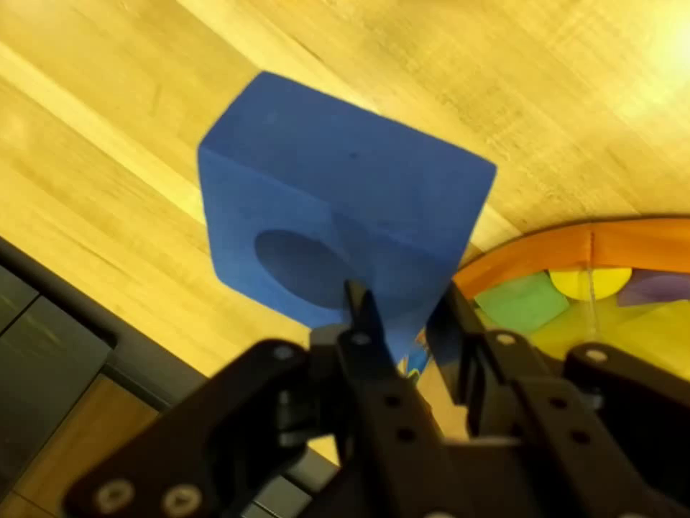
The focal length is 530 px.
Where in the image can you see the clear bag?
(675, 248)

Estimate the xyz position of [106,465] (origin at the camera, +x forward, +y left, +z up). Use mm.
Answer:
(83, 38, -33)

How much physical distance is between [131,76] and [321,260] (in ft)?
0.743

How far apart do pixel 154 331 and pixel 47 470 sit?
2074 mm

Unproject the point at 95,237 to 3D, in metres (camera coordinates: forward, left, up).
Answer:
(0.420, 0.205, 0.017)

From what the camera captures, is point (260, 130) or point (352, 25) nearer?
point (260, 130)

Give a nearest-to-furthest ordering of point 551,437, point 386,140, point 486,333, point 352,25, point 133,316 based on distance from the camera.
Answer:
point 551,437
point 486,333
point 386,140
point 352,25
point 133,316

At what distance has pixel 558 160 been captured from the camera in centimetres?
28.4

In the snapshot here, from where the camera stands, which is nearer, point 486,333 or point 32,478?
point 486,333

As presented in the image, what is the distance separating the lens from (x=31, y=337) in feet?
7.228

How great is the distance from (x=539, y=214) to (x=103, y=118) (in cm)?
28.1

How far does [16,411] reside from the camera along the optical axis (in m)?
2.032

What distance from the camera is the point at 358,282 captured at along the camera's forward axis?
16.2 cm

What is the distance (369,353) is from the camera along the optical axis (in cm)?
12.1

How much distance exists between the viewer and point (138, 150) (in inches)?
13.82

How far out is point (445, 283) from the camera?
14.8cm

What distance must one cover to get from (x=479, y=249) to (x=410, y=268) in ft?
0.637

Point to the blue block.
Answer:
(351, 165)

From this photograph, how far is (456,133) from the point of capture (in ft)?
0.947
